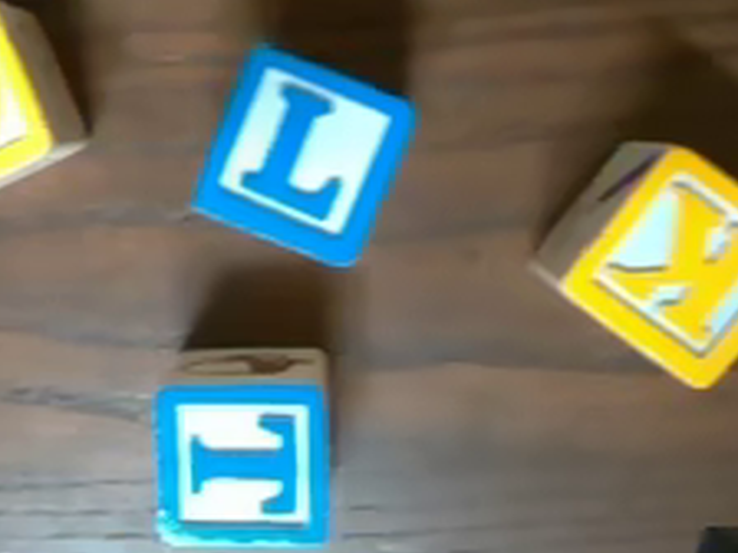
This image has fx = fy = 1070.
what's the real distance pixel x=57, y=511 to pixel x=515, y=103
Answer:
They're about 0.126 meters apart.
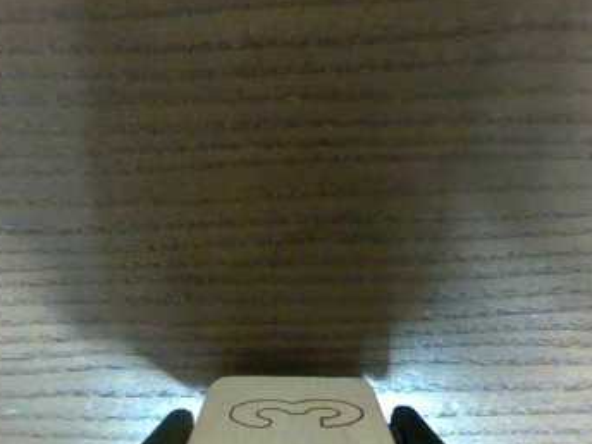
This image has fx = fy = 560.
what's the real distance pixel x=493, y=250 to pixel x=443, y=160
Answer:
They're about 0.019 meters apart.
